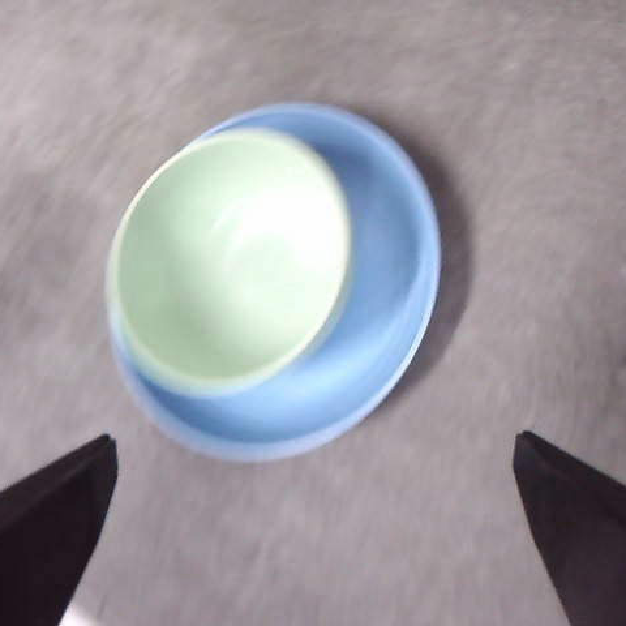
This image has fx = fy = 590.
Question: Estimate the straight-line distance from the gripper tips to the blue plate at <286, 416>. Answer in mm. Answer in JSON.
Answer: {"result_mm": 191}

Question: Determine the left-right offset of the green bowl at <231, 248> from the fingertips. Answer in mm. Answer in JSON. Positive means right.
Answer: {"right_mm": -50}

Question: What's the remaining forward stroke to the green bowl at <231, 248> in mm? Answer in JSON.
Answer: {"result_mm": 230}

